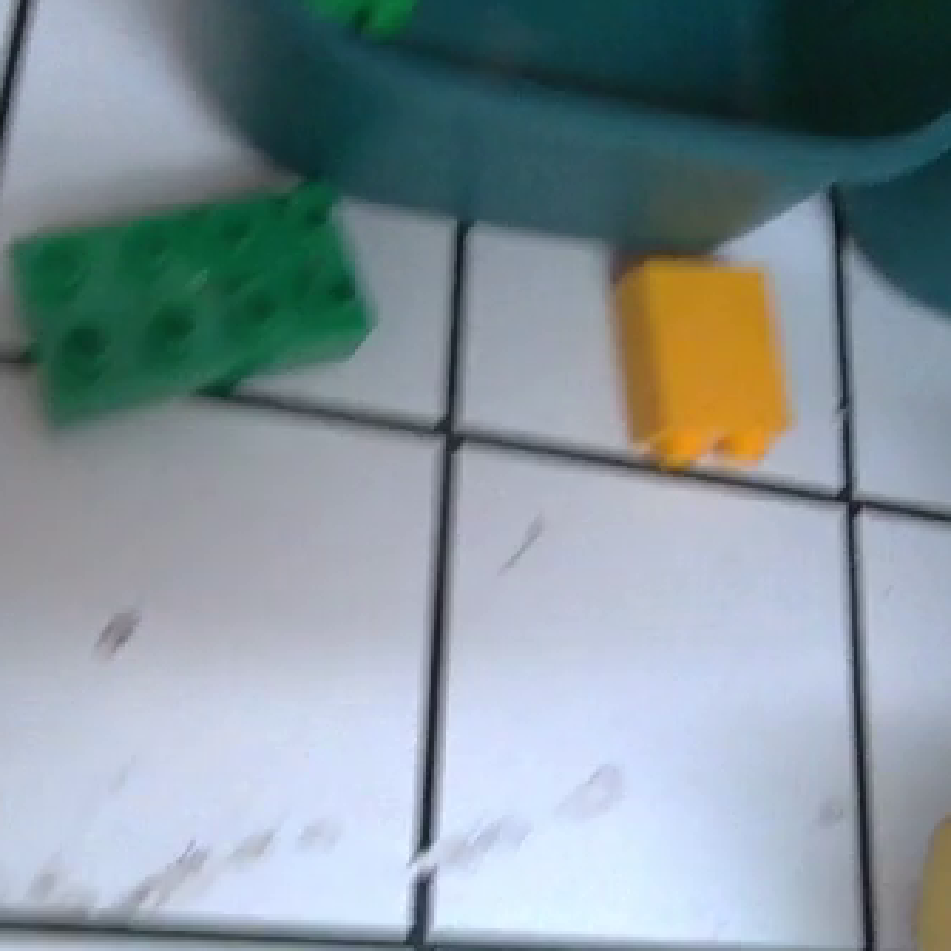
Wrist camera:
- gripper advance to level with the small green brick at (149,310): 12.4 cm.
